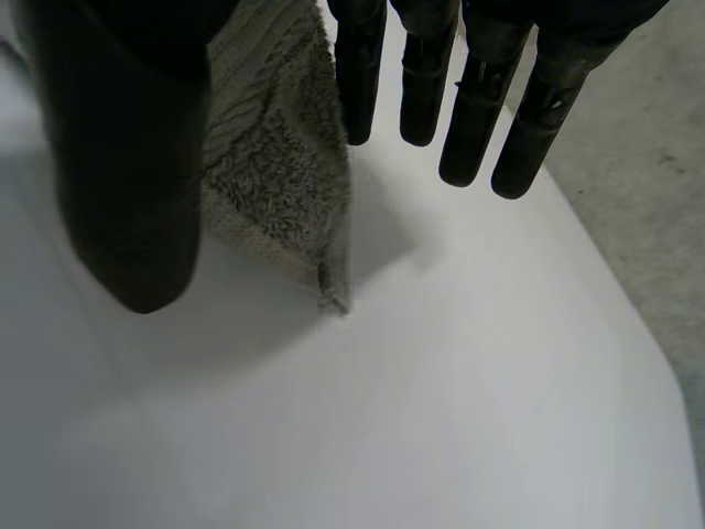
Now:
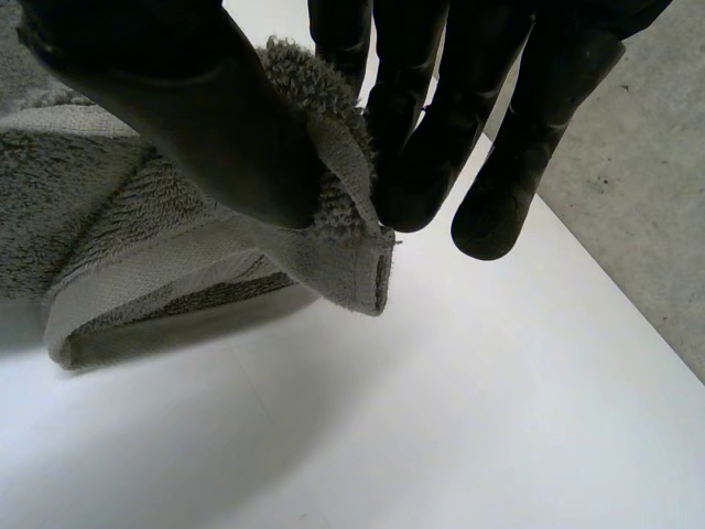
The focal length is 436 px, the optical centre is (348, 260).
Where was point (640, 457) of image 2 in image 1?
[560, 301]
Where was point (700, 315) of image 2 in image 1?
[615, 187]
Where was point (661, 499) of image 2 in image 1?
[578, 344]
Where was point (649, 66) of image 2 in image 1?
out of view
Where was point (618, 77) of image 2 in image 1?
out of view
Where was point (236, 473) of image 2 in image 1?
out of view
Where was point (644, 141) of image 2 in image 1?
out of view
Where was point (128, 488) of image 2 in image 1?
out of view
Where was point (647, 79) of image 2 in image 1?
out of view
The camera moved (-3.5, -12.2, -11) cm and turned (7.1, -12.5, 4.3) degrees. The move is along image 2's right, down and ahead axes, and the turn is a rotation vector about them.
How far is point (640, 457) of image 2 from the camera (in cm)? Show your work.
Match in image 1: (560, 301)
Lens distortion: small
With the camera's turn undone = (560, 301) rotated by (-7.1, 12.5, -4.3) degrees = (705, 344)
Disparity in y = 344 − 457 = -113 px
Pixels from centre = 344 − 260 = 84 px
Depth = (focal length × move down − pixels from centre × move ahead) ÷ disparity = (436 × (-12.2) − 84 × (-11)) ÷ (-113) = (-5319.2 − (-924)) ÷ (-113) = -4395.2 ÷ (-113) = 38.9 cm
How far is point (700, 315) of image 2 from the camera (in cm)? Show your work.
Match in image 1: (615, 187)
Lens distortion: small
With the camera's turn undone = (615, 187) rotated by (-7.1, 12.5, -4.3) degrees = (756, 207)
Disparity in y = 207 − 315 = -108 px
Pixels from centre = 207 − 260 = -53 px
Depth = (focal length × move down − pixels from centre × move ahead) ÷ disparity = (436 × (-12.2) − (-53) × (-11)) ÷ (-108) = (-5319.2 − 583) ÷ (-108) = -5902.2 ÷ (-108) = 54.6 cm
